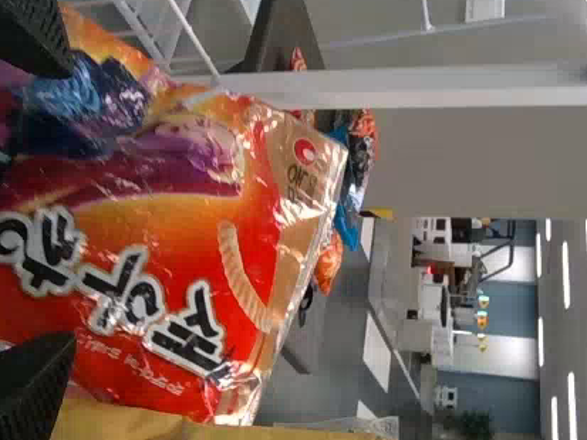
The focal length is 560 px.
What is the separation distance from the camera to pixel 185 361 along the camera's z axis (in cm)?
19.9

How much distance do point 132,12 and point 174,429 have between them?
73.53 inches

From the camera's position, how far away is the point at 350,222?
5.163ft

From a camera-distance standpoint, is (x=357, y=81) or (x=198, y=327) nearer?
(x=198, y=327)

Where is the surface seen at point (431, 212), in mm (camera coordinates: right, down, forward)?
(548, -32, 2235)

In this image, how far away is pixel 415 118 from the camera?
1.761 meters

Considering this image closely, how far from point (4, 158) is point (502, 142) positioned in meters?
1.766

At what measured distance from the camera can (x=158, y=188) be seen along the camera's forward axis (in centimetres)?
20.8

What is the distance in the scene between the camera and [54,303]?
185 mm

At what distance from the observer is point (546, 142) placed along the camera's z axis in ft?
5.669

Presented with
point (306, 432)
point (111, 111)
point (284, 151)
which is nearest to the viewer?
point (306, 432)

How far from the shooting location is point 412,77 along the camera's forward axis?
0.889 ft

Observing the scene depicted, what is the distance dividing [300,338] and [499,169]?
98.0 centimetres

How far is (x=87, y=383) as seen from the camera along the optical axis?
0.197 metres

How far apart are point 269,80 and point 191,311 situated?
0.147 m

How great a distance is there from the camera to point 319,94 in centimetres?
28.4

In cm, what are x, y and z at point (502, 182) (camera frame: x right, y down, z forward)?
(73.0, -13.3, 195.8)

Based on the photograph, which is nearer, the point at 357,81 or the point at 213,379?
the point at 213,379

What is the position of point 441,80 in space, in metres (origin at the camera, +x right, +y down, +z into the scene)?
(0.071, -0.067, 0.267)

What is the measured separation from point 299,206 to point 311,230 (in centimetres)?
1.3

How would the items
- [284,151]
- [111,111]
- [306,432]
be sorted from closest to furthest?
[306,432]
[111,111]
[284,151]

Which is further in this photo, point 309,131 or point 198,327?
point 309,131

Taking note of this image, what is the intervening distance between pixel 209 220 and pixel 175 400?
0.066 m
